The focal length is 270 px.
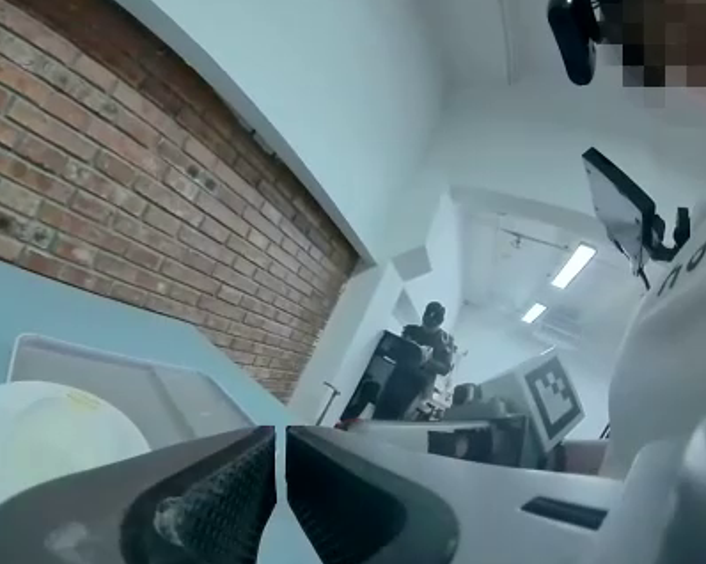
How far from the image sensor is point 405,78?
52.91 inches

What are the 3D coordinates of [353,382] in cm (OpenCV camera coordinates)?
(2.5, 67.6, 177.3)

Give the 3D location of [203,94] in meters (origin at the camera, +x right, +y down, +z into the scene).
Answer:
(-0.400, -0.566, 0.615)

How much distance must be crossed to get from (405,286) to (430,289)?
70.4 cm

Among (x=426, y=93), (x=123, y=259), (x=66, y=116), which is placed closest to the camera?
(x=66, y=116)

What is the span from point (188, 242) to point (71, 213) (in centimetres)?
35.3

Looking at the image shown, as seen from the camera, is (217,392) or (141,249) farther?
(141,249)

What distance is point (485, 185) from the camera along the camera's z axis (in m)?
1.647

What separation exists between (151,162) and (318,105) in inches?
23.63

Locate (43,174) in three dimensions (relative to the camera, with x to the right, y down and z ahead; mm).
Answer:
(-658, -265, 320)

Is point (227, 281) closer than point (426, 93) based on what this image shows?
Yes

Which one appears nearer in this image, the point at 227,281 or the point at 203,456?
the point at 203,456

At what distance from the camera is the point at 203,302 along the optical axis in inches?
32.39

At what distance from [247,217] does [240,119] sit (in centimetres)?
33.7

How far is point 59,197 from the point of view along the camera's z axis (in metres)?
0.367

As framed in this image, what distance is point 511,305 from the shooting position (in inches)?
171.15

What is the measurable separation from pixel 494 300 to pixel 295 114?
439.7cm

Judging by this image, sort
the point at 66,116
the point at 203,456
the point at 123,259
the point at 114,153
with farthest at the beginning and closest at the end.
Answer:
the point at 123,259, the point at 114,153, the point at 66,116, the point at 203,456

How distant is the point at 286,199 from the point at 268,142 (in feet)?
0.846

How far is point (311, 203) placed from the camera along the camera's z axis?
117.3 cm

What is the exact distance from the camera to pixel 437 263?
1911 millimetres

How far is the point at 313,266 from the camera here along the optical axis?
132.5cm

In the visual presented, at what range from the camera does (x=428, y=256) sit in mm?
1678
